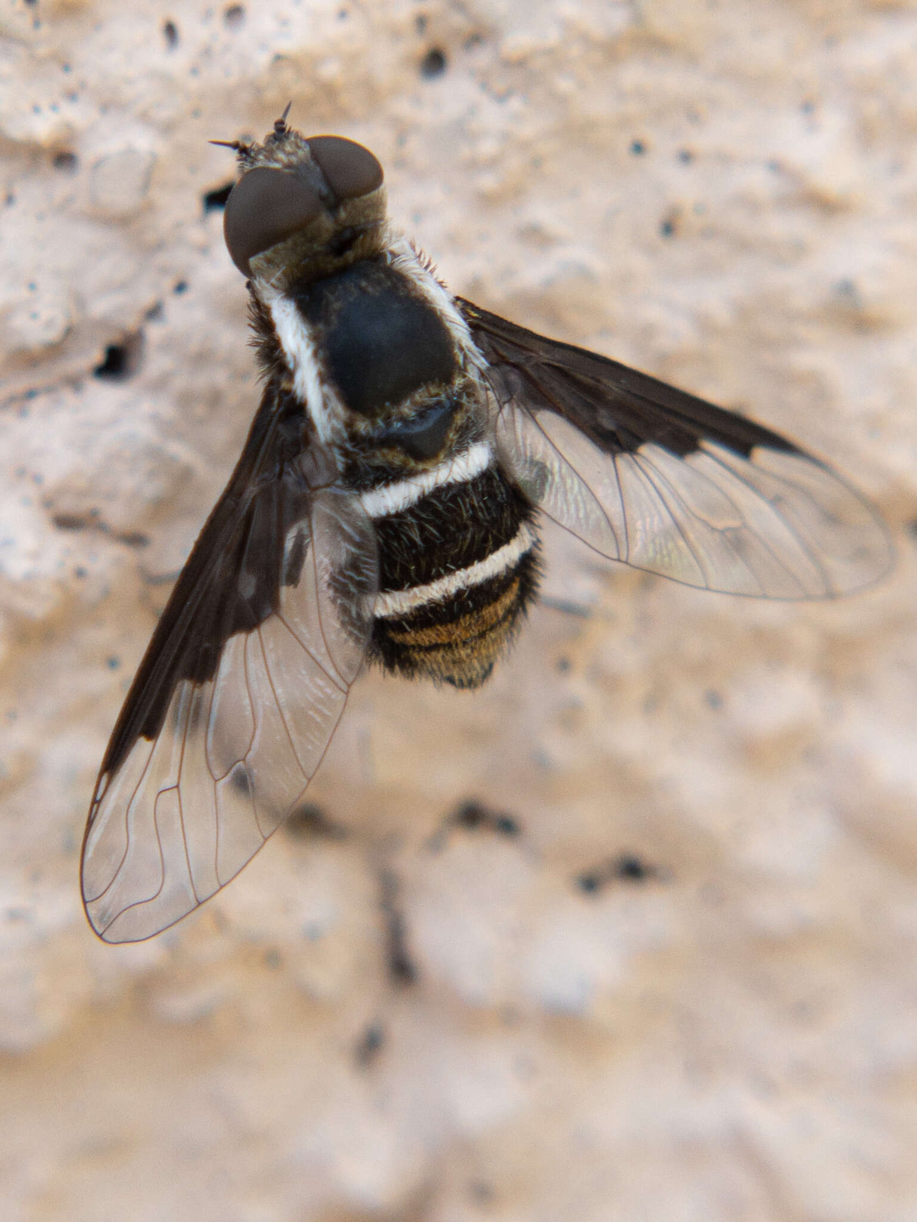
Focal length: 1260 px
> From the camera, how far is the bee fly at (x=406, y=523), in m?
0.021 m
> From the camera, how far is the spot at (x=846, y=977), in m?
0.027 m
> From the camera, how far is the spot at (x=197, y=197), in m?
0.023 m
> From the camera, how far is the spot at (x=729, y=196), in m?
0.025 m
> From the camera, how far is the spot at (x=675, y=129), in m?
0.024 m
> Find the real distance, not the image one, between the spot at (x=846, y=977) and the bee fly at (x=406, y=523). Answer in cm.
1.4 cm
